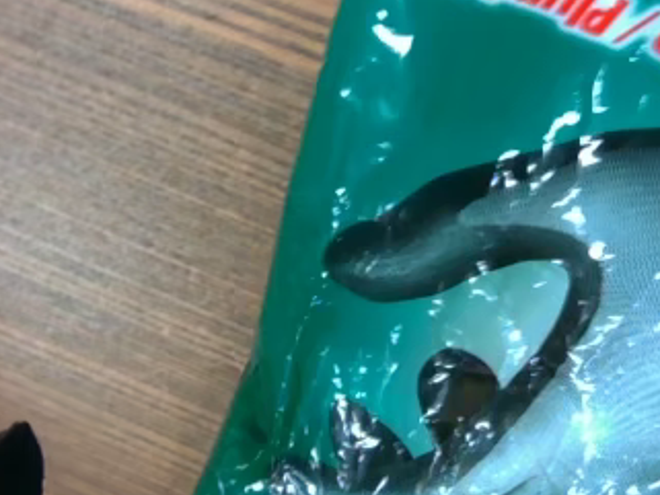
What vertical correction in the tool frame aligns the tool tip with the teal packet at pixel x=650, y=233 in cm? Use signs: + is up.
2.4
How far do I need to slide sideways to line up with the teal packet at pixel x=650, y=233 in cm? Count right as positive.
4.8
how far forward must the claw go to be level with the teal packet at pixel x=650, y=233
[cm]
2.7
